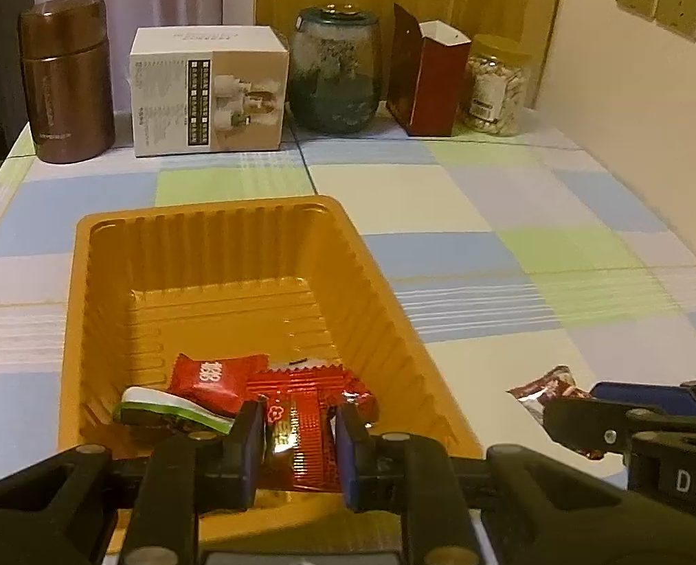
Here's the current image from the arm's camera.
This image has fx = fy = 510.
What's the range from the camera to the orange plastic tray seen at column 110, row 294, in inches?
14.0 in
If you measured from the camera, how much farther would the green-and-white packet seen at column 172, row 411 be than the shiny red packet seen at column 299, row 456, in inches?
5.3 in
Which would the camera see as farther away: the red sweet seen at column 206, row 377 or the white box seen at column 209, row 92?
The white box
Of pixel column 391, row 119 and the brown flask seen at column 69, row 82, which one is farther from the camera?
Pixel column 391, row 119
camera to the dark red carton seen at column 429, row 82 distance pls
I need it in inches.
25.4 in
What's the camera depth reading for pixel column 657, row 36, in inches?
22.2 in
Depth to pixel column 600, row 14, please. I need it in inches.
26.1 in
